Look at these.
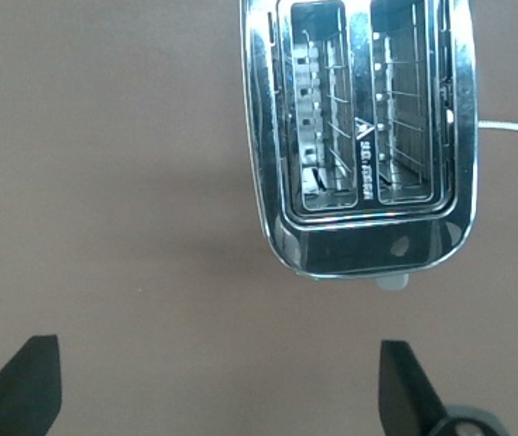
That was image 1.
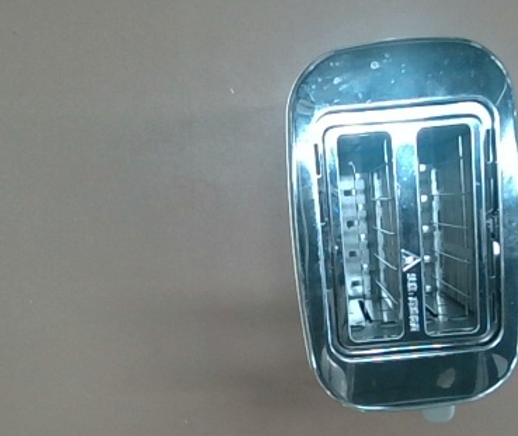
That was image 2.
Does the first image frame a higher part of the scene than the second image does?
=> no
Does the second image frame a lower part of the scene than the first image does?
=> no
